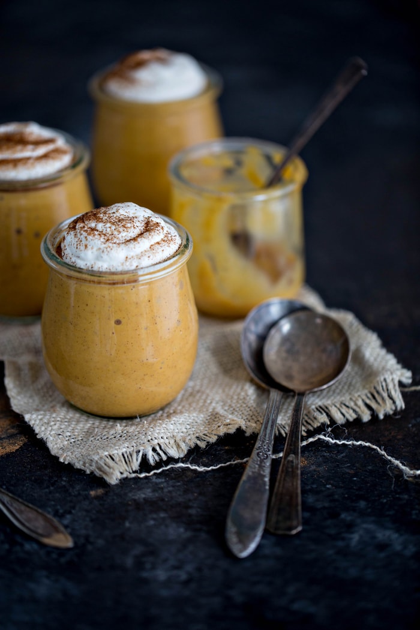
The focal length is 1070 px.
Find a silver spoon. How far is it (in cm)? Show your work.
Location: (261, 453)
Opposite edges: (244, 557), (270, 300)
Size in the image = √((270 − 244)² + (557 − 300)²) = 258 px
Actual size ≈ 11.0 cm
Depth = focal length × actual size / size in the image = 1070 × 11.0 / 258 = 45.6 cm
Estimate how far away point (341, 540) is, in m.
0.433
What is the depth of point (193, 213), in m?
0.562
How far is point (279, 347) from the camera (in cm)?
53.3
